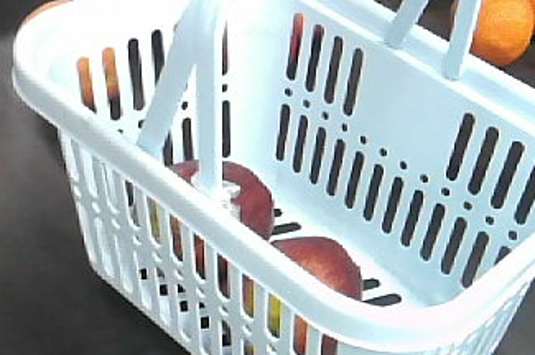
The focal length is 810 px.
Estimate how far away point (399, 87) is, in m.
0.471
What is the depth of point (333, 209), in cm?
55.1
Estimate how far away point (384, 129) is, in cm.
49.1
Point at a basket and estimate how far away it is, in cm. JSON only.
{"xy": [392, 145], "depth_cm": 49.3}
